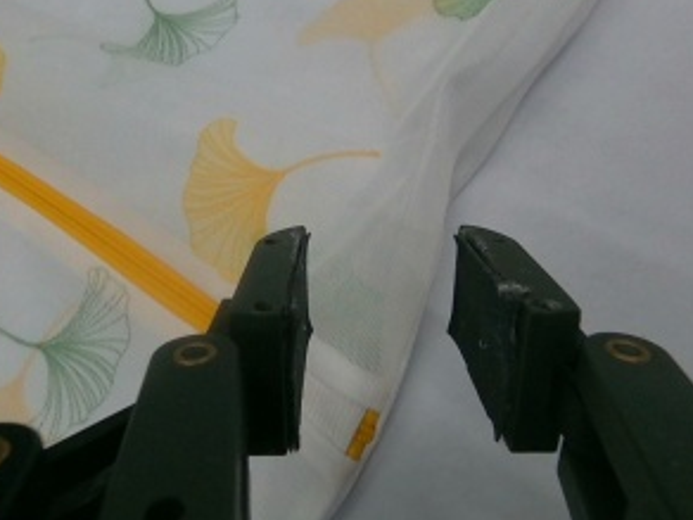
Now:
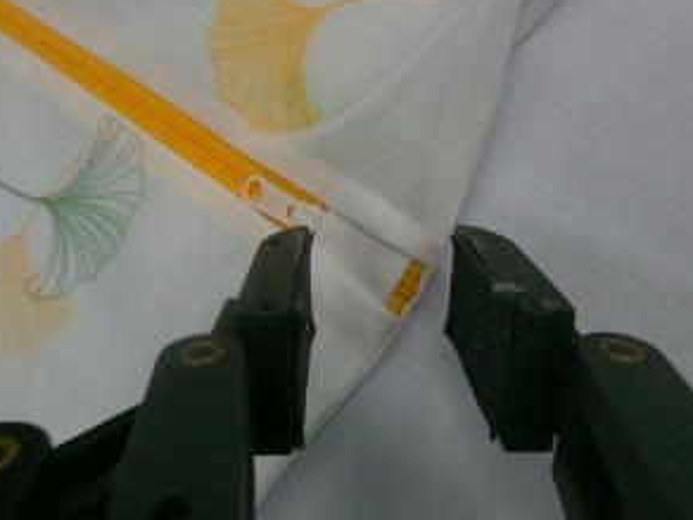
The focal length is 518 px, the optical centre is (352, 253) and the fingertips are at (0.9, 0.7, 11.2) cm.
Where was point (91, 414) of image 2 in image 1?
out of view
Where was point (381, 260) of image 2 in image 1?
[340, 411]
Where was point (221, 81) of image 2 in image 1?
[196, 239]
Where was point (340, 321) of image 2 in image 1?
[310, 465]
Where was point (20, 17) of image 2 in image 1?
[19, 174]
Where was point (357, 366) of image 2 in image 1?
[324, 509]
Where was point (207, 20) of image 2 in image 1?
[182, 181]
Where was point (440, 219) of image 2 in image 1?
[391, 368]
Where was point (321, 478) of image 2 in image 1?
out of view
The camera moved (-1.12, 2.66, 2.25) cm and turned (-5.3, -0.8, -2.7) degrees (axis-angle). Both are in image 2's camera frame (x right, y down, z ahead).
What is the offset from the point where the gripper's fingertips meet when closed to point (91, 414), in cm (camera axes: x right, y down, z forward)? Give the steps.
In image 1: out of view, so can't triangulate
Depth by eye ≈ 13.3 cm
Right of the camera = (x - centre x) × depth / focal length = (91 - 352) × 13.3 / 518 = -6.7 cm
Down from the camera = (y - centre y) × depth / focal length = (414 - 253) × 13.3 / 518 = 4.1 cm
From the fingertips = (right, down, depth) - fingertips = (-6.7, 4.1, 13.3) - (0.9, 0.7, 11.2) = (-7.6, 3.4, 2.1) cm
Would the fingertips close on that exact spot? no
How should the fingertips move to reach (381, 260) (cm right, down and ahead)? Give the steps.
In image 1: (340, 411)
Lens distortion: small
With the camera's turn undone = (340, 411) rotated by (5.3, 0.8, 2.7) degrees = (341, 359)
Parallax in y = 359 - 260 = 99 px
Pixels from centre = 359 - 253 = 106 px
Depth = (focal length × move down - pixels from centre × move ahead) / parallax = (518 × 2.66 - 106 × 2.25) / 99 = (1377.88 - 238.5) / 99 = 1139.38 / 99 = 11.5 cm
Right of the camera = (x - centre x) × depth / focal length = (381 - 352) × 11.5 / 518 = 0.6 cm
Down from the camera = (y - centre y) × depth / focal length = (260 - 253) × 11.5 / 518 = 0.2 cm
From the fingertips = (right, down, depth) - fingertips = (0.6, 0.2, 11.5) - (0.9, 0.7, 11.2) = (-0.3, -0.5, 0.3) cm
Would the fingertips close on that exact spot? yes
